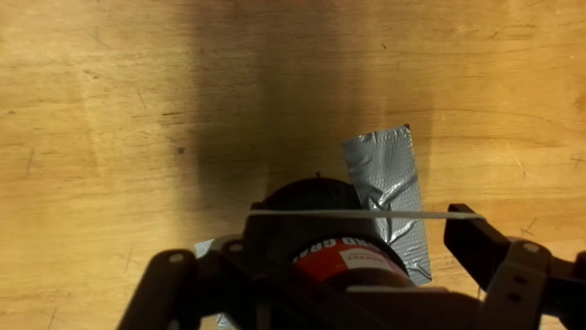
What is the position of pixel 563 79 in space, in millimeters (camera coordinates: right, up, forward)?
(192, 63, 240)

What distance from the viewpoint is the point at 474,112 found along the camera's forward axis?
23.7 centimetres

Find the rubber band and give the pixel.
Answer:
[366,214]

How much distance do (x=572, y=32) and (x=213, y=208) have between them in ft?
0.905

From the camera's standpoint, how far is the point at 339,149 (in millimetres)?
230

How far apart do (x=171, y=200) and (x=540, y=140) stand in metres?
0.267

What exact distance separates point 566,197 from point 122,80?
1.079 feet

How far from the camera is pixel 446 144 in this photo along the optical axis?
0.785 feet

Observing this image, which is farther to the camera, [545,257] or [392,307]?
[545,257]

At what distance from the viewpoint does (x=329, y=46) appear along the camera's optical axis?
0.216m

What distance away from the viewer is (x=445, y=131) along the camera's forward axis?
237 mm

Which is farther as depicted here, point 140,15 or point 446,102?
point 446,102

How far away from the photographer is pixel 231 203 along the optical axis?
0.749 ft

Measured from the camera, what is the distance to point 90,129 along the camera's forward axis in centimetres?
20.9

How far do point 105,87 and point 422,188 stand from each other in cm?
22.2

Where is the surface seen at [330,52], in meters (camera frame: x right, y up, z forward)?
(0.023, 0.074, 0.217)

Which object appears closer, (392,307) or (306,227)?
(392,307)

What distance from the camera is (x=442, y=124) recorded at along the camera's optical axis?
0.236m
